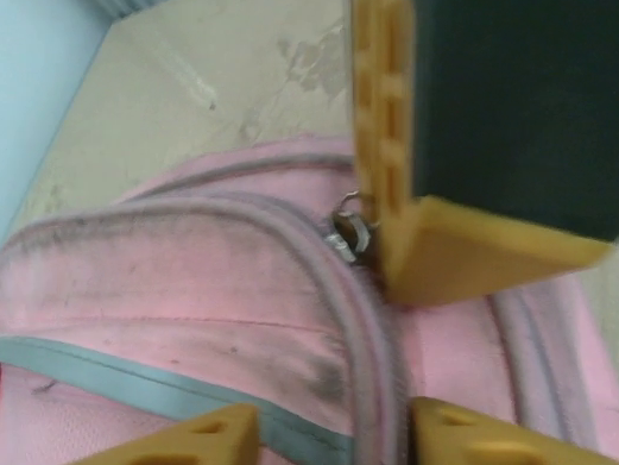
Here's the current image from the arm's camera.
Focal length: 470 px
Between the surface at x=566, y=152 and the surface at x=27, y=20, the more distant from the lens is the surface at x=27, y=20.
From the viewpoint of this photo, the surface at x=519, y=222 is 2.7 inches away.
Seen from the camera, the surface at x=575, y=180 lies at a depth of 2.5 inches.
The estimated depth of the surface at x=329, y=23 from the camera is 16.7 inches.
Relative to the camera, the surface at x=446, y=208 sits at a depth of 2.6 inches.
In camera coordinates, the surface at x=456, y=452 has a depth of 2.7 inches.
